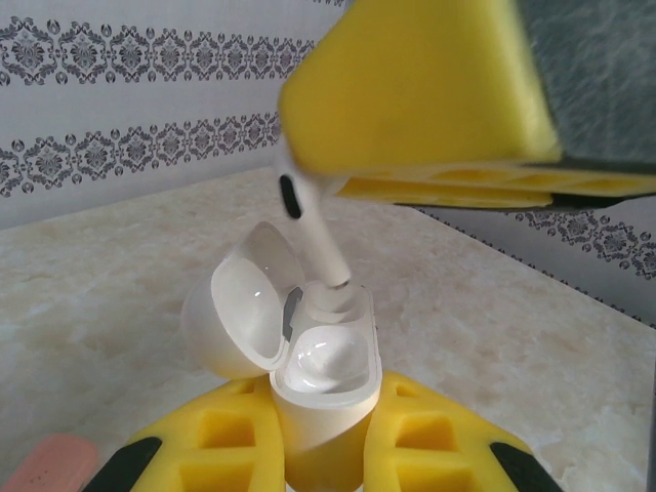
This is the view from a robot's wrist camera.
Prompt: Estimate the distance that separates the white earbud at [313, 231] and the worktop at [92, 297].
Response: 43.9 centimetres

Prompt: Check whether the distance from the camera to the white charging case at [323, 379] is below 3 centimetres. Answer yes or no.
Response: no

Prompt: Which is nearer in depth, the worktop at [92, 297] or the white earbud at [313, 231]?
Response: the white earbud

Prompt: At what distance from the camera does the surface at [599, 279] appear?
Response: 68.2 centimetres

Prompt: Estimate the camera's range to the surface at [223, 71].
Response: 65.7 centimetres

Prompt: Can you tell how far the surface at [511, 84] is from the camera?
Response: 4.7 centimetres

